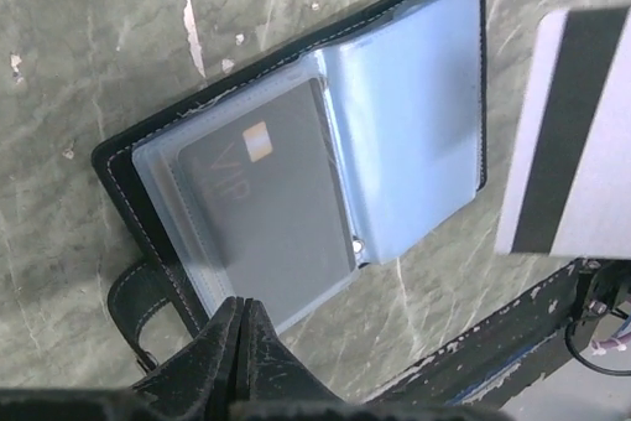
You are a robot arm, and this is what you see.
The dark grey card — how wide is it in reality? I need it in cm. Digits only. 5.4
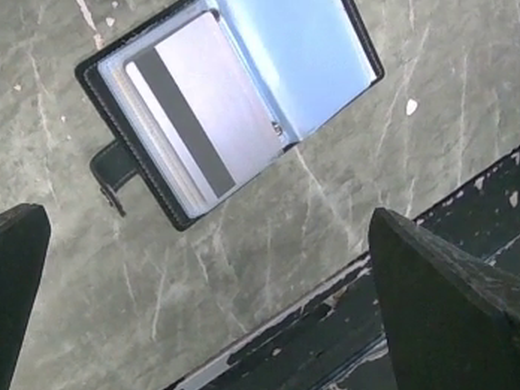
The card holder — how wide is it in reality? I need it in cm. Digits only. 10.0
